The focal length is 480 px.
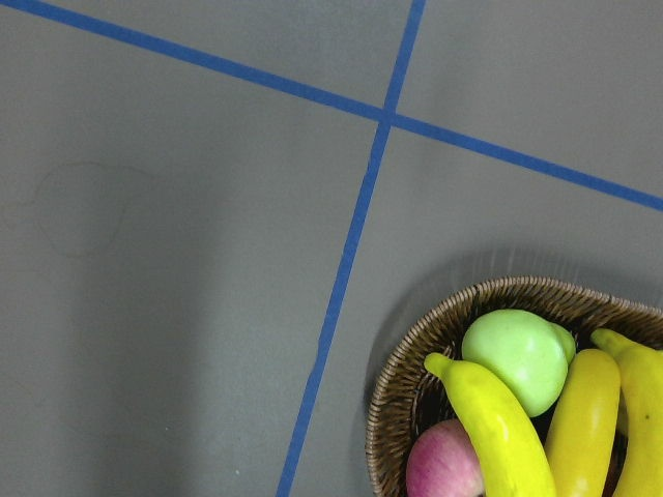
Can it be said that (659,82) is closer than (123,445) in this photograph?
No

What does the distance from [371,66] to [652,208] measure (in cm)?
26.0

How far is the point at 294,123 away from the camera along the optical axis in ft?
1.170

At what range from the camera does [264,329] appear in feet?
1.199

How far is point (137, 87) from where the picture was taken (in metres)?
0.342

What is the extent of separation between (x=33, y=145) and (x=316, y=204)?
0.671 ft

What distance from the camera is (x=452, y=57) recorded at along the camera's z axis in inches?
14.42

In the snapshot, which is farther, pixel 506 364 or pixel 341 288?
pixel 341 288

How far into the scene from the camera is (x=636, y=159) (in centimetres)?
39.0

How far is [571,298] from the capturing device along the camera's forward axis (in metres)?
0.349

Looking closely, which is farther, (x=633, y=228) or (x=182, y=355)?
(x=633, y=228)

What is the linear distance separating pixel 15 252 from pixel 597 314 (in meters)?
0.429

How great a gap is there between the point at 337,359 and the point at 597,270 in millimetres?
226

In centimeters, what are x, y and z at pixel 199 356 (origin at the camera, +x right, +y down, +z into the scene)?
(-10.0, 8.3, 36.1)

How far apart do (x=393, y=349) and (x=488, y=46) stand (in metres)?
0.248

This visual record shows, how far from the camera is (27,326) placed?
34.5 cm

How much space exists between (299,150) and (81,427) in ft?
0.862

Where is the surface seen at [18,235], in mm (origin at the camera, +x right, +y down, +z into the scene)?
(-224, -8, 340)

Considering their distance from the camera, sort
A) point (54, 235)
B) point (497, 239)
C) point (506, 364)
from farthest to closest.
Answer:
point (497, 239)
point (54, 235)
point (506, 364)

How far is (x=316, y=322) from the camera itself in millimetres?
370

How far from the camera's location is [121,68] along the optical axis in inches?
13.38

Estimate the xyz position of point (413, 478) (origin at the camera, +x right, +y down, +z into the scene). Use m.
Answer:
(0.056, 0.160, 0.328)

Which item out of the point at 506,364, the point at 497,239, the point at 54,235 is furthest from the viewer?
the point at 497,239
